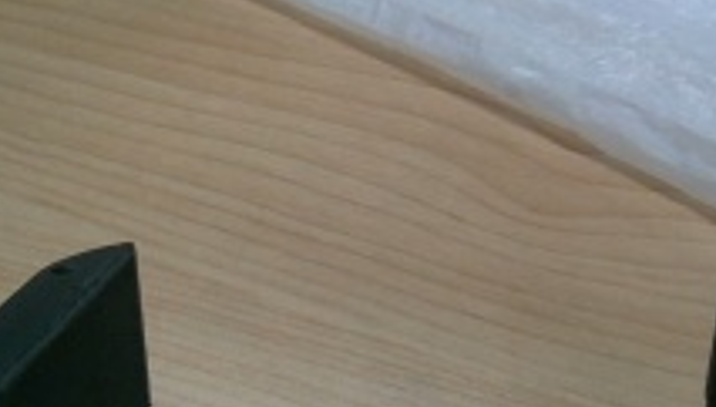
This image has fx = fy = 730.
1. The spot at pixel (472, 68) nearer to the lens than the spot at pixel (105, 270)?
No.
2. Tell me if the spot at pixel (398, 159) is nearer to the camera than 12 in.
Yes.
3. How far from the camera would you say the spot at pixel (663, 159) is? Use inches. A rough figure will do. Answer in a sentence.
I'd estimate 7 in.
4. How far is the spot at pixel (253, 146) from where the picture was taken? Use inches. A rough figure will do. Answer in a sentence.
I'd estimate 8 in.
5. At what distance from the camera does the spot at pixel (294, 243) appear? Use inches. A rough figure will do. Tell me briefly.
Somewhere near 7 in.
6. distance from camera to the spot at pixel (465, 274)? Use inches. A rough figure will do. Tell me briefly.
6 in, roughly.
